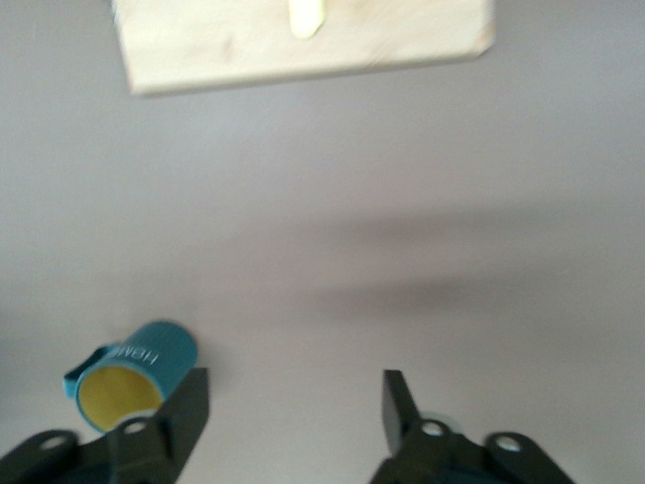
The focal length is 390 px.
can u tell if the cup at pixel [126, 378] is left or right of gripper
left

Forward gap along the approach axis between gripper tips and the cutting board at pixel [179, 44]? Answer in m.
0.234 m

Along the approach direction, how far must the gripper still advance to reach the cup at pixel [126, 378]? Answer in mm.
191 mm

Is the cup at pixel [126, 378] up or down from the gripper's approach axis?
down

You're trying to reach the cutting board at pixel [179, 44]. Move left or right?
left

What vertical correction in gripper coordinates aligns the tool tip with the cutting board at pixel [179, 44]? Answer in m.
0.224 m up

